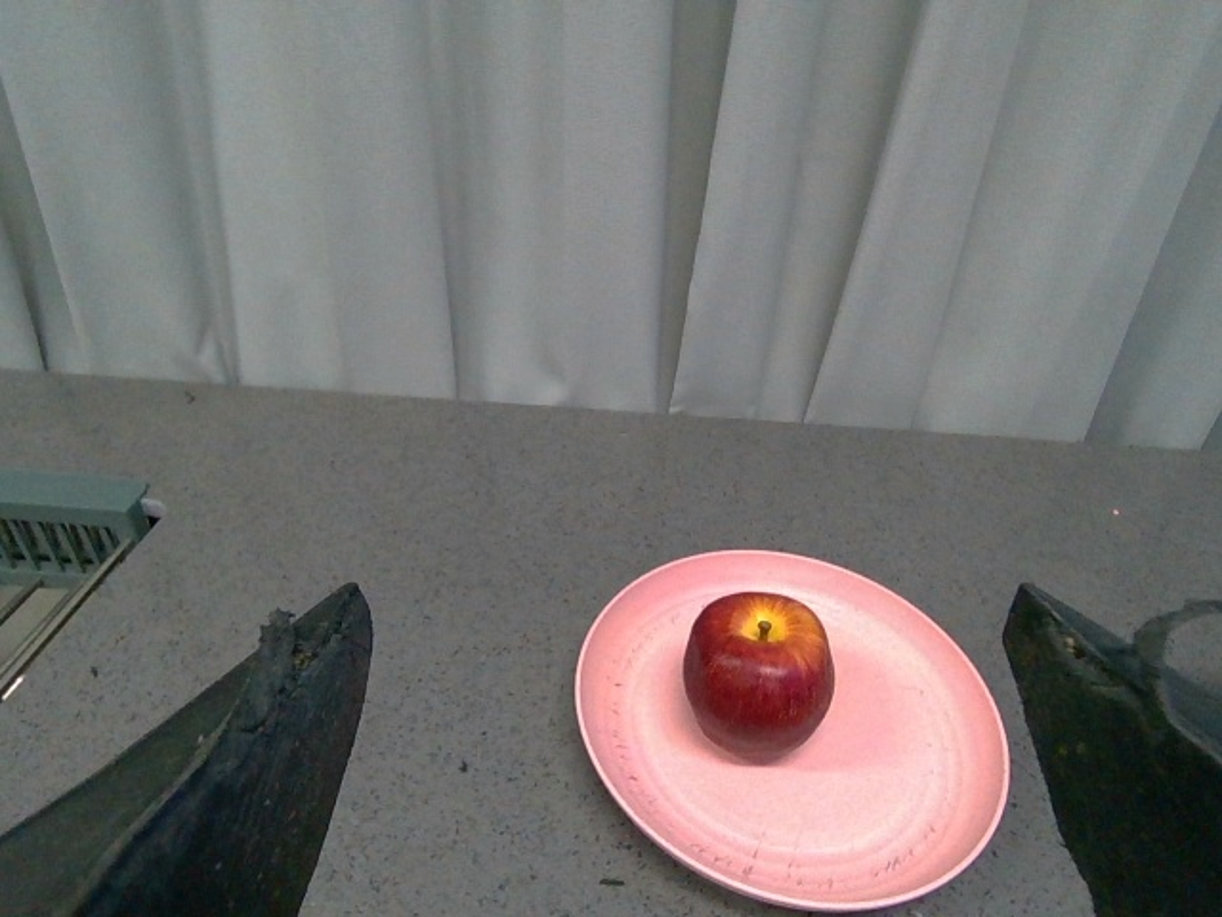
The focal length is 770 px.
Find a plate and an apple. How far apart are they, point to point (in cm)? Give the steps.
Plate: pixel (884, 807), depth ≈ 37.7 cm
Apple: pixel (757, 658), depth ≈ 36.3 cm
Gap in the image plane ≈ 10.3 cm
Depth gap = 37.7 - 36.3 = 1.4 cm
Total distance = √(gap in the image plane² + depth gap²) = √(10.3² + 1.4²) = 10.4 cm
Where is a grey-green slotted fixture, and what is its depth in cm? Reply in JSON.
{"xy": [69, 526], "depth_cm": 56.4}
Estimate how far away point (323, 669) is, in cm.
8.3
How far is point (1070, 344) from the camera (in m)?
0.660
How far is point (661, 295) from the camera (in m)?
0.658
